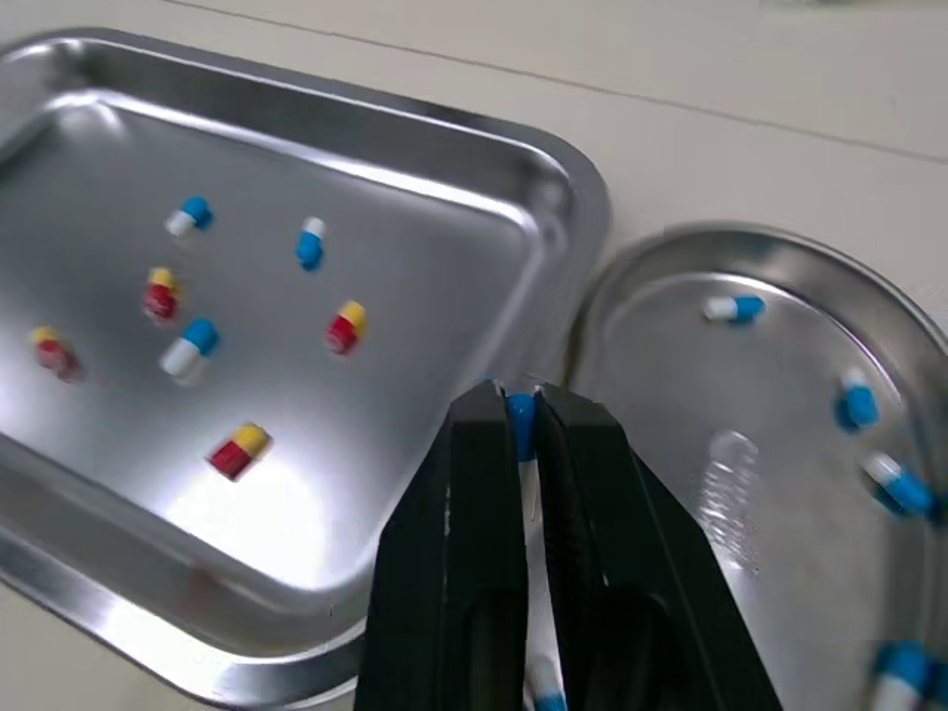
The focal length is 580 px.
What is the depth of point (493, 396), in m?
0.094
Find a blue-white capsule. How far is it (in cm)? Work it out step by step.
Pixel: (738, 310)
Opposite edges: (704, 308), (763, 308)
Apparent size = 763 - 704 = 59 px
Actual size ≈ 2.0 cm
Distance = focal length × actual size / apparent size = 580 × 2.0 / 59 = 19.7 cm
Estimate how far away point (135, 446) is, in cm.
18.8
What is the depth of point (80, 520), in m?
0.165
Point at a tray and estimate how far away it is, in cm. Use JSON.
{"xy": [465, 221], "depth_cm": 23.3}
